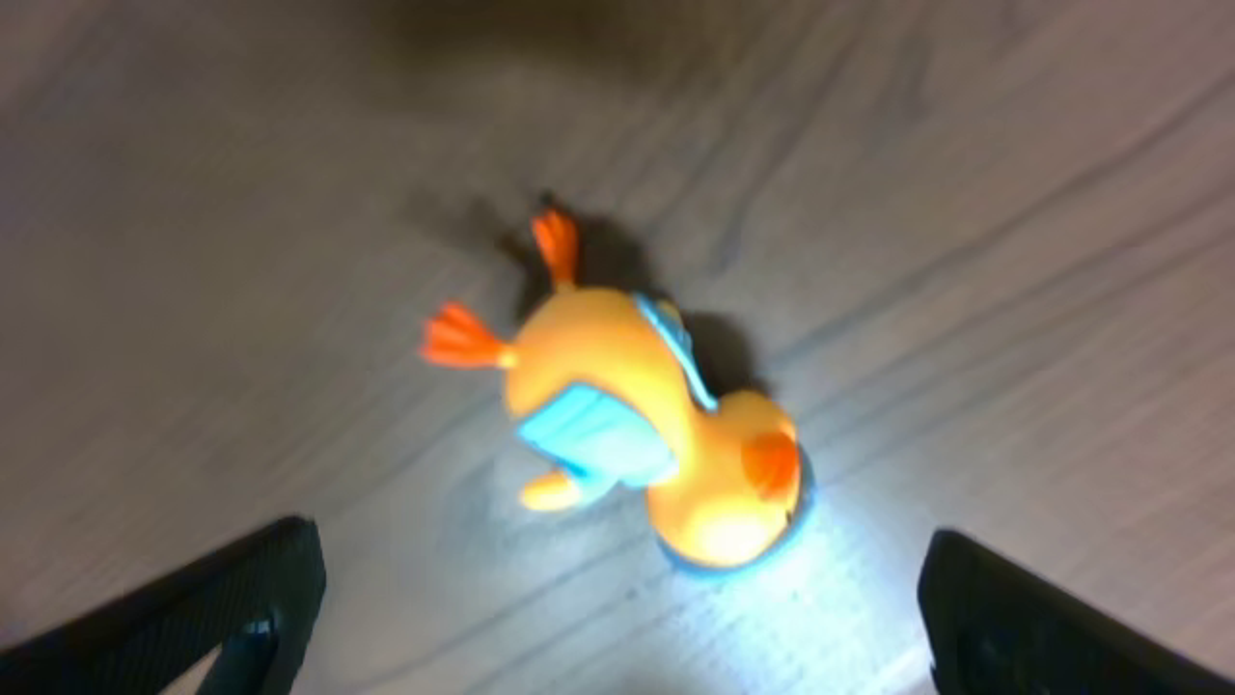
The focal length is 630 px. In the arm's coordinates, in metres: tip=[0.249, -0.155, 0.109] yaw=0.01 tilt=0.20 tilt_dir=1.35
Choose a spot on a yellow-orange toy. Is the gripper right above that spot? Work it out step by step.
Yellow-orange toy: at (614, 408)
Where the gripper would land: (600, 418)
Gap right in the image: about 0.003 m
Gap up in the image: about 0.003 m
Image right, in the arm's axes = (cos(yaw), sin(yaw)) = (cos(0.01), sin(0.01)) = (1.000, 0.010)
Image up, in the arm's axes = (-sin(yaw), cos(yaw)) = (-0.010, 1.000)
Move = gap right * image right + gap up * image up = 0.003 * (1.000, 0.010) + 0.003 * (-0.010, 1.000) = (0.003, 0.003) m
New position = tip + move = (0.249, -0.155) + (0.003, 0.003) = (0.252, -0.152) m
Length of the move = sqrt(0.003^2 + 0.003^2) = 0.004 m
Lined up (within 0.02 m)? 0.004 < 0.02, so yes
